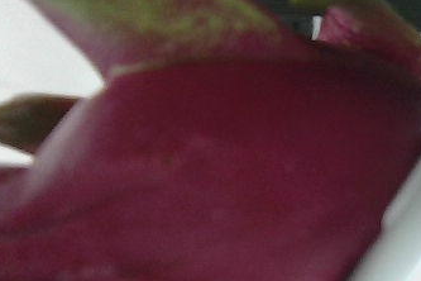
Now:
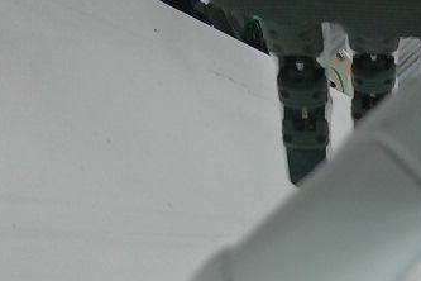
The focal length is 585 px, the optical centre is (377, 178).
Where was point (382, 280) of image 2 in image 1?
moved
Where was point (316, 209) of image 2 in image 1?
moved
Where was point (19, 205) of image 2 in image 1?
out of view
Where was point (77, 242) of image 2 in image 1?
out of view
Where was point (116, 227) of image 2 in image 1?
out of view
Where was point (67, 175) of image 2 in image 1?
out of view
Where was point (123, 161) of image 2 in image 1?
out of view
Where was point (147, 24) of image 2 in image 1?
out of view
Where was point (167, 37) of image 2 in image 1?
out of view
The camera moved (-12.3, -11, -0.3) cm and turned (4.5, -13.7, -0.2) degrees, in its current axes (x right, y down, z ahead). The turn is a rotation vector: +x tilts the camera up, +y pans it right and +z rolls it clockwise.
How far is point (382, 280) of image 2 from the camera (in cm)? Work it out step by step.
Same point in image 1: it moved, so can't triangulate
Estimated depth ≈ 6.9 cm
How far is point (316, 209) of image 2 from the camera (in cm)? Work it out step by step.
Same point in image 1: it moved, so can't triangulate
Estimated depth ≈ 7.0 cm
